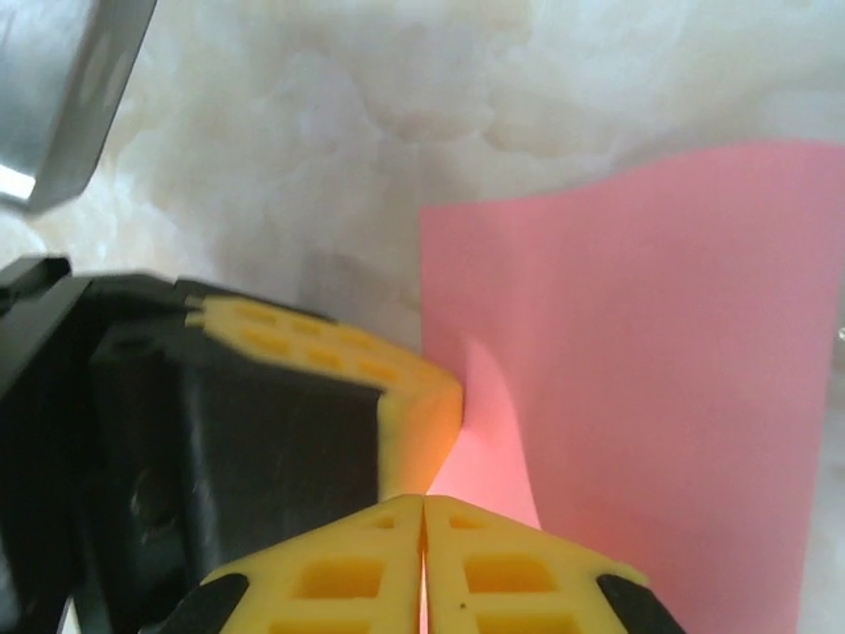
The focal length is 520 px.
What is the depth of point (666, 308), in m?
0.104
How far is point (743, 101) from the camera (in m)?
0.094
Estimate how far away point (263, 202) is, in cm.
15.4
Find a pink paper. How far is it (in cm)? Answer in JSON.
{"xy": [631, 324], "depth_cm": 10.8}
